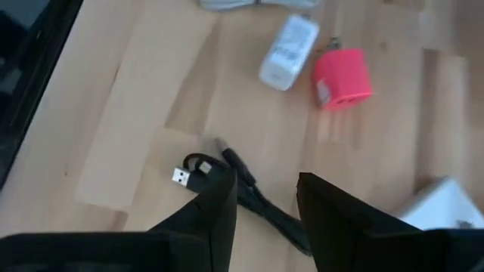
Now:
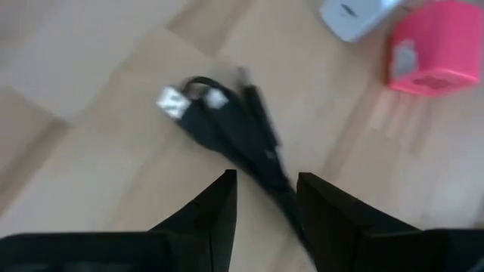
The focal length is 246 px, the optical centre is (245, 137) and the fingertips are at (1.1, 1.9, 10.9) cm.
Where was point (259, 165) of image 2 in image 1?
[245, 197]
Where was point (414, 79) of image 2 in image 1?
[335, 102]
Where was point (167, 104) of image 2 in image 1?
[178, 178]
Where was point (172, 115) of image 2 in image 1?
[182, 184]
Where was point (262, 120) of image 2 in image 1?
[240, 169]
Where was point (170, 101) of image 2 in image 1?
[179, 176]
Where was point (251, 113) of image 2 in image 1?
[231, 166]
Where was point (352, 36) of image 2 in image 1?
[287, 86]
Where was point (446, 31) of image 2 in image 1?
[340, 71]
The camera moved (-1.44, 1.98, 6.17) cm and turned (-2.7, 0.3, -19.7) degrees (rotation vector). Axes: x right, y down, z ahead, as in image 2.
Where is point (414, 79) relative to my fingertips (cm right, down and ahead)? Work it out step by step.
In image 1: (335, 102)
Lens distortion: small
With the camera's turn undone = (335, 102) rotated by (2.7, -0.3, 19.7) degrees = (343, 123)
Parallax in x = 343 - 414 = -71 px
Pixels from centre = 343 - 245 = 98 px
Depth = (focal length × move right - pixels from centre × move ahead) / parallax = (246 × (-1.44) - 98 × 6.17) / (-71) = (-354.24 - 604.66) / (-71) = -958.9 / (-71) = 13.5 cm
Right of the camera = (x - centre x) × depth / focal length = (414 - 245) × 13.5 / 246 = 9.3 cm
Down from the camera = (y - centre y) × depth / focal length = (79 - 137) × 13.5 / 246 = -3.2 cm
Offset = (right, down, depth) - fingertips = (9.3, -3.2, 13.5) - (1.1, 1.9, 10.9) = (8.2, -5.1, 2.6) cm
Is that point where the fingertips would close? no
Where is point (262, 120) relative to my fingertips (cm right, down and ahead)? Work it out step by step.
In image 1: (240, 169)
Lens distortion: small
With the camera's turn undone = (240, 169) rotated by (2.7, -0.3, 19.7) degrees = (230, 154)
Parallax in y = 154 - 120 = 34 px
Pixels from centre = 154 - 137 = 17 px
Depth = (focal length × move down - pixels from centre × move ahead) / parallax = (246 × 1.98 - 17 × 6.17) / 34 = (487.08 - 104.89) / 34 = 382.19 / 34 = 11.2 cm
Right of the camera = (x - centre x) × depth / focal length = (262 - 245) × 11.2 / 246 = 0.8 cm
Down from the camera = (y - centre y) × depth / focal length = (120 - 137) × 11.2 / 246 = -0.8 cm
Offset = (right, down, depth) - fingertips = (0.8, -0.8, 11.2) - (1.1, 1.9, 10.9) = (-0.3, -2.7, 0.3) cm
Is that point where the fingertips would close? no
